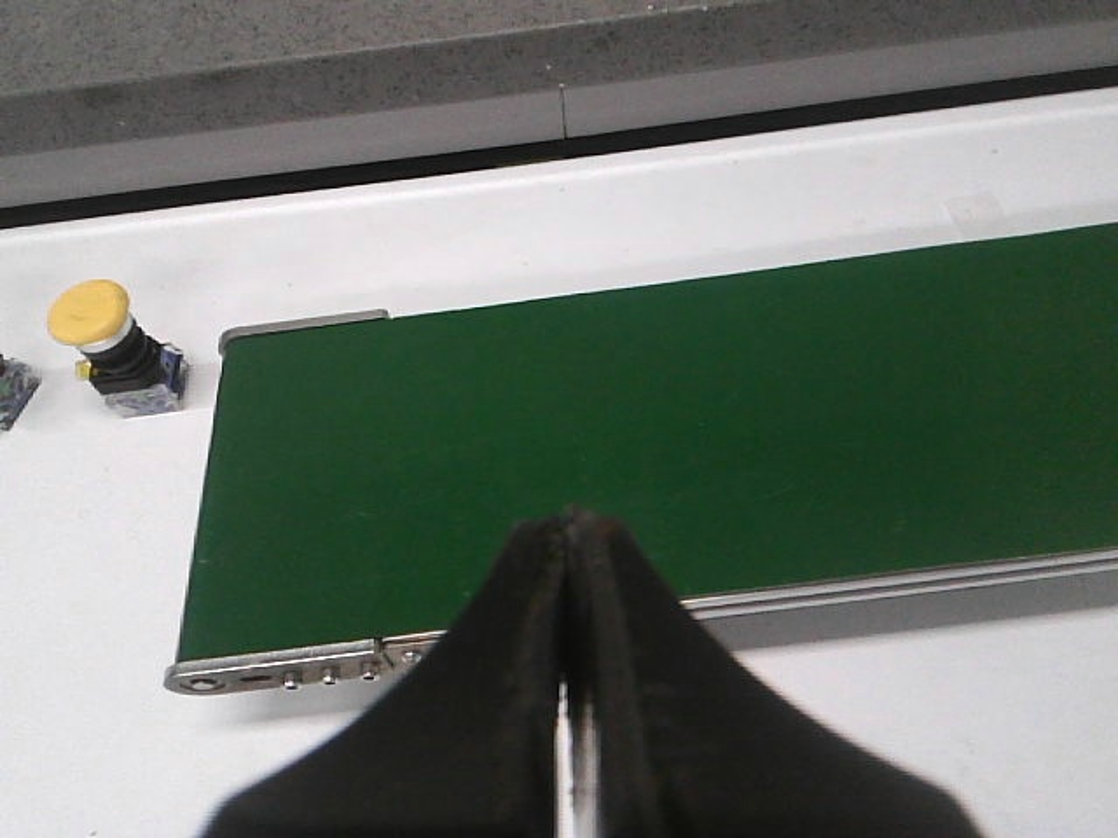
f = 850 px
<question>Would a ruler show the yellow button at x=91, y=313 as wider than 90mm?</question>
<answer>No.</answer>
